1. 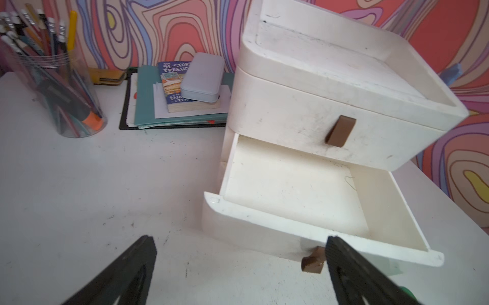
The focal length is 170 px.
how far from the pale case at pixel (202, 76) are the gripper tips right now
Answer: 421 millimeters
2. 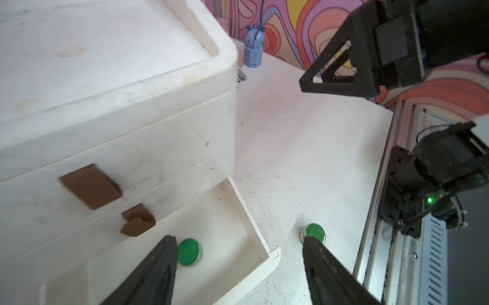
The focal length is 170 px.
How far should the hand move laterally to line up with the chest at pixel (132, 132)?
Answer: Left by 78 millimeters
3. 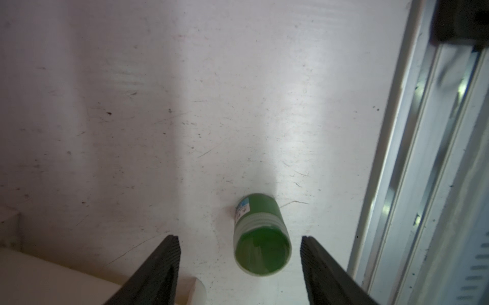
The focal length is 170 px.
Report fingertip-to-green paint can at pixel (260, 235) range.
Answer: 12 millimeters
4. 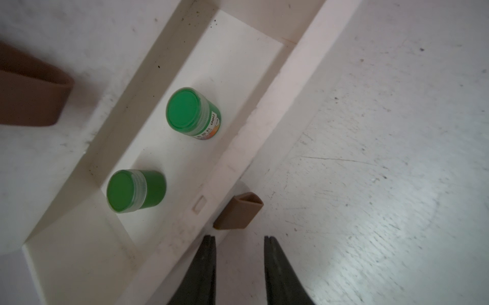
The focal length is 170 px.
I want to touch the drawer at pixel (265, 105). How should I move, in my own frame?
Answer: Right by 9 millimeters, up by 70 millimeters and forward by 12 millimeters
